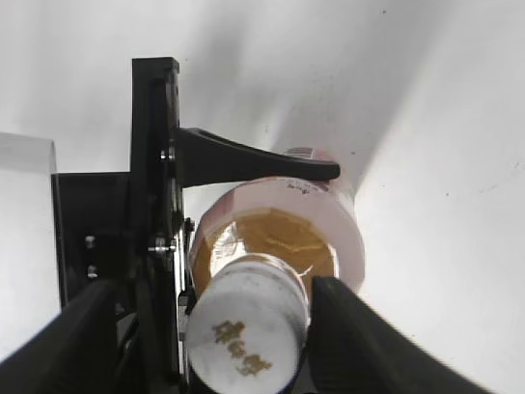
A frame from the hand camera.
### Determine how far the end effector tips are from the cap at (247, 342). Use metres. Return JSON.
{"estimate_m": 0.012}

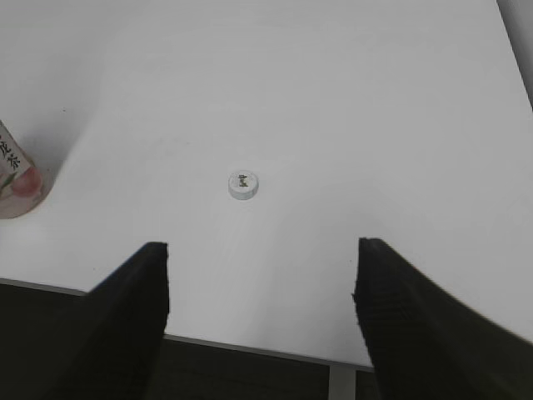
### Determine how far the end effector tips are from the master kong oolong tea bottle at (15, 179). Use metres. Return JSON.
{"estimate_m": 0.335}

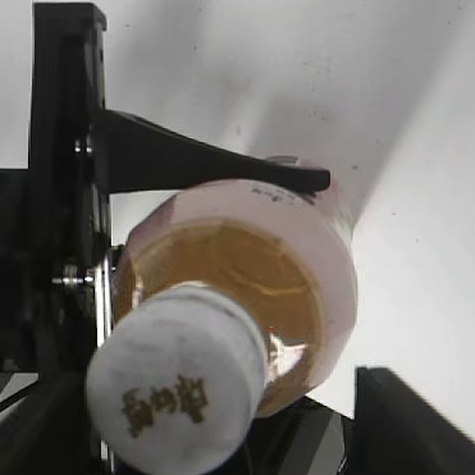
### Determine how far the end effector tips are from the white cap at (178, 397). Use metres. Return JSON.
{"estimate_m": 0.021}

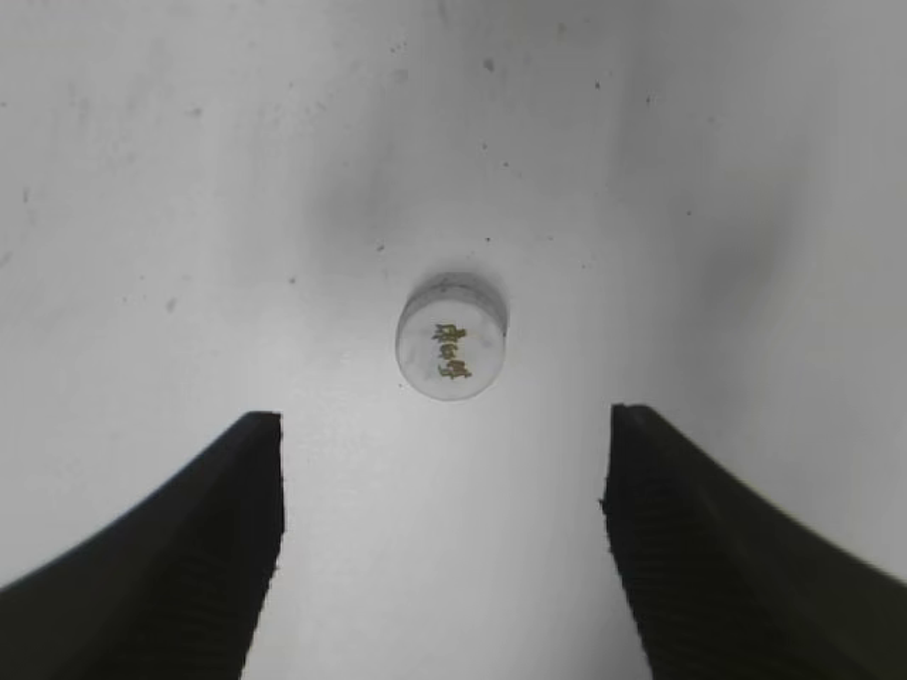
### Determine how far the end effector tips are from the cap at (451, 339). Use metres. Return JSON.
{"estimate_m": 0.060}

